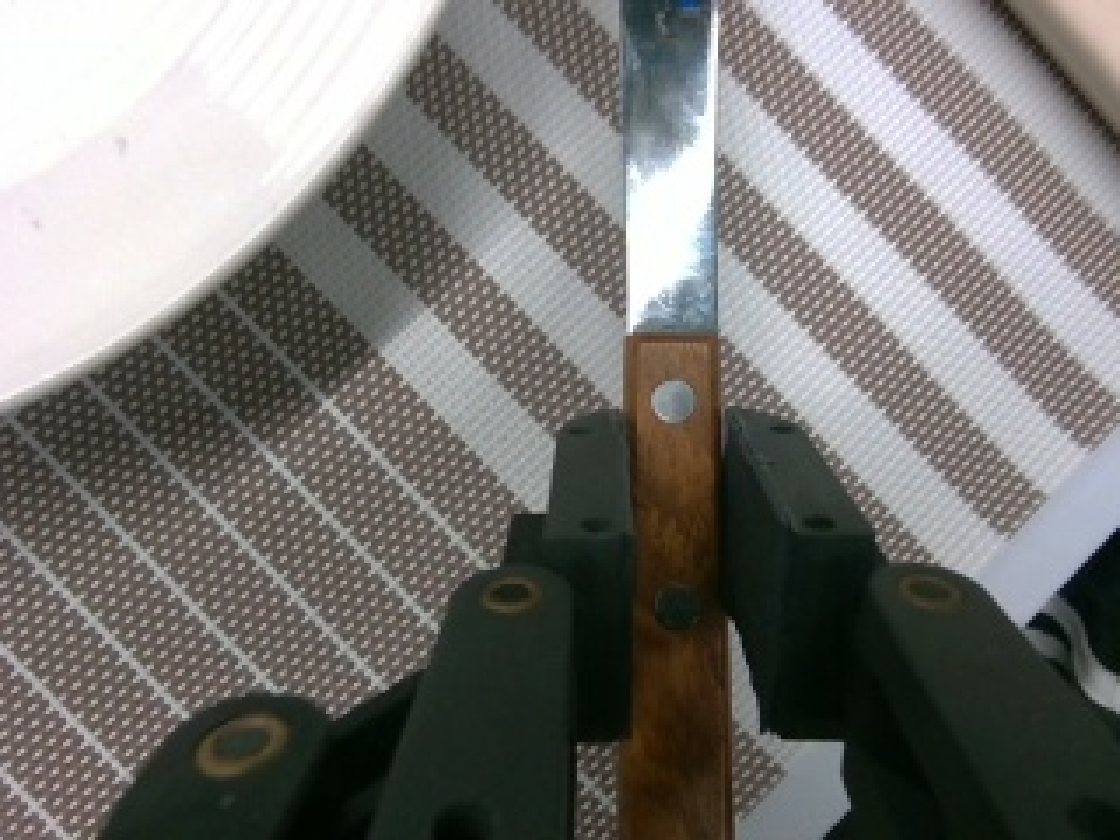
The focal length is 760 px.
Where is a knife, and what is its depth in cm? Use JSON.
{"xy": [677, 750], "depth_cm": 9.0}
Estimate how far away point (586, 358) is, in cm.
13.5
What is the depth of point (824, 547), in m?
0.07
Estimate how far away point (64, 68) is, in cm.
12.8
